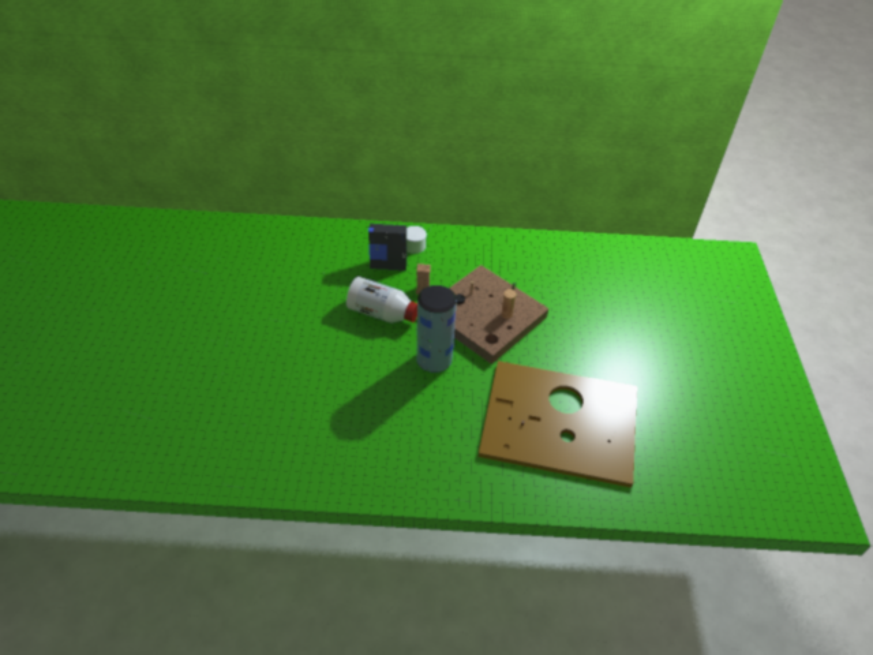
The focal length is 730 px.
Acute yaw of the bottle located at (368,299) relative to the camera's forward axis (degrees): 69
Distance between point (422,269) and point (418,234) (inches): 4
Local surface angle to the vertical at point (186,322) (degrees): 90
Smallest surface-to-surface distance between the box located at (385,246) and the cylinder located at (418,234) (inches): 1
